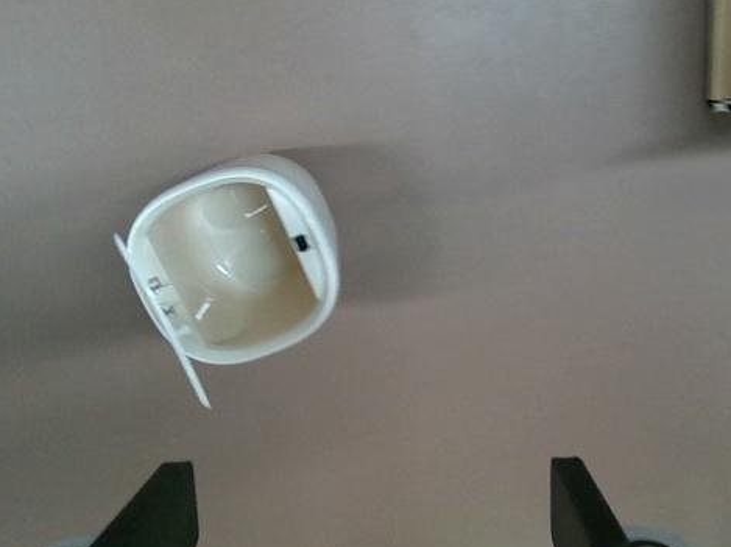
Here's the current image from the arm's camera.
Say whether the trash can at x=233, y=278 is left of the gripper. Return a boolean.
true

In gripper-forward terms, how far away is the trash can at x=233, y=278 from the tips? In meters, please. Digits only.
0.366

